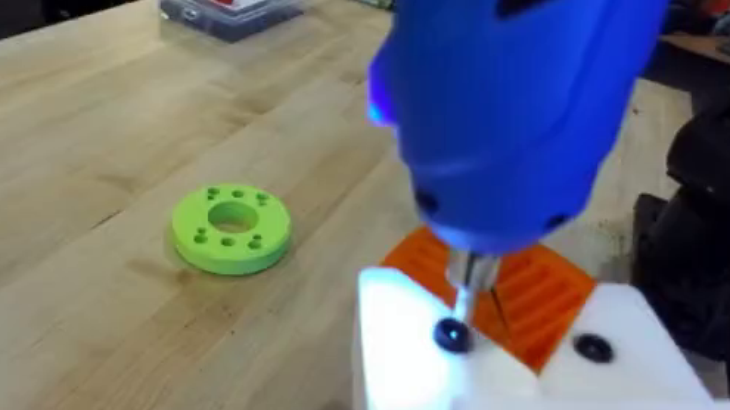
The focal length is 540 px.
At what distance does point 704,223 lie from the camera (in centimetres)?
41.2

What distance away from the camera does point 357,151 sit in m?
0.544

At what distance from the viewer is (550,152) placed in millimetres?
89

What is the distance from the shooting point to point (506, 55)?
8.2 cm

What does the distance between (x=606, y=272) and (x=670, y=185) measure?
21.5cm

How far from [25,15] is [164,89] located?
274.1 centimetres

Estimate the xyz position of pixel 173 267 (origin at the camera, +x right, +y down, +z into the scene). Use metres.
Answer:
(-0.136, 0.044, 0.373)

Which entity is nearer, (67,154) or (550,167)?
(550,167)

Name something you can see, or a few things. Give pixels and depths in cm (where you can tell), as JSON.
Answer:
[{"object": "lime-green disc", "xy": [232, 227], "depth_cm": 40.8}, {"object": "small dark screw", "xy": [452, 335]}]

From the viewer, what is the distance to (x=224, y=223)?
40.9 cm

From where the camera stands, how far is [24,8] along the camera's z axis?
2.755 metres

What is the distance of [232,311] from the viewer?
1.157ft

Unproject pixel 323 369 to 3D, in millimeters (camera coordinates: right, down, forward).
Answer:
(-26, 102, 331)

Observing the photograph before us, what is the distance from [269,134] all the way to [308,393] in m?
0.295

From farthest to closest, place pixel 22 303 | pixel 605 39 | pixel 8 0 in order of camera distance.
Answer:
pixel 8 0 → pixel 22 303 → pixel 605 39

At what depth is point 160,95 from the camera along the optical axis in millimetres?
560

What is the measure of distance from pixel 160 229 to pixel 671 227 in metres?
0.398

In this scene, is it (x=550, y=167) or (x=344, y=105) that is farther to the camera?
(x=344, y=105)
